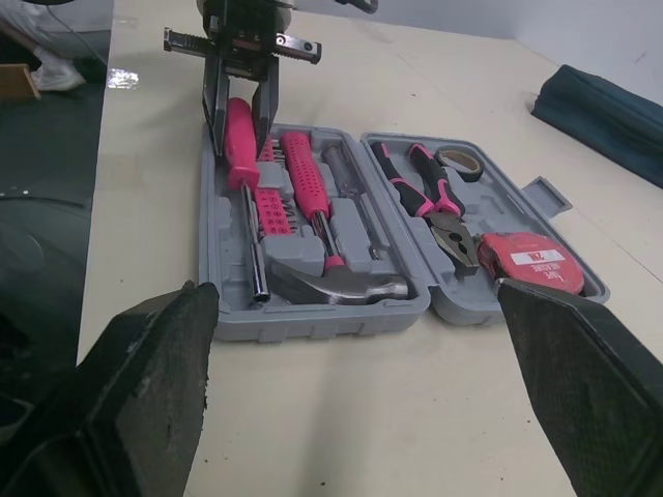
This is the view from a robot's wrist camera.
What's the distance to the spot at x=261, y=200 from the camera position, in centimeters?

25.9 cm, roughly.

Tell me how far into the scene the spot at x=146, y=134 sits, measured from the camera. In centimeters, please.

That's 32.0 cm.

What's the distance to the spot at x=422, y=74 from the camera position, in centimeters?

Around 60.1 cm.

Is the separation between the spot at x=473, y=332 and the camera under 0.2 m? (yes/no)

No.

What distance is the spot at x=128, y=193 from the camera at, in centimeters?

26.5 cm or so.

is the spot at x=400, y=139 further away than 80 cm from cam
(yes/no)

No.

